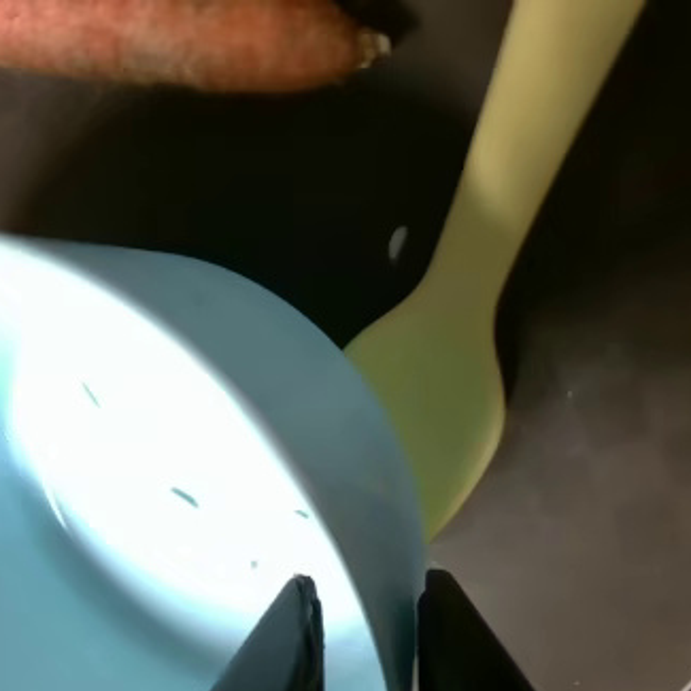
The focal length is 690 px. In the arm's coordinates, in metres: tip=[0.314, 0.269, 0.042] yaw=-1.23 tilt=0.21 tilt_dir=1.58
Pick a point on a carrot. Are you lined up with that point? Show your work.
Carrot: at (268, 45)
Spot straight below the gripper: (405, 463)
Offset right in the picture ≈ -0.022 m
Offset up in the picture ≈ 0.077 m
Picture right, in the arm's axes = (cos(yaw), sin(yaw)) = (cos(-1.23), sin(-1.23)) = (0.334, -0.942)
Picture up, in the arm's axes = (-sin(yaw), cos(yaw)) = (0.942, 0.334)
Move = offset right * picture right + offset up * picture up = -0.022 * (0.334, -0.942) + 0.077 * (0.942, 0.334) = (0.065, 0.046) m
Goal = tip + move = (0.314, 0.269) + (0.065, 0.046) = (0.379, 0.315) m
Length of the move = sqrt(0.065^2 + 0.046^2) = 0.080 m
Lined up (within 0.02 m)? 0.080 >= 0.02, so no
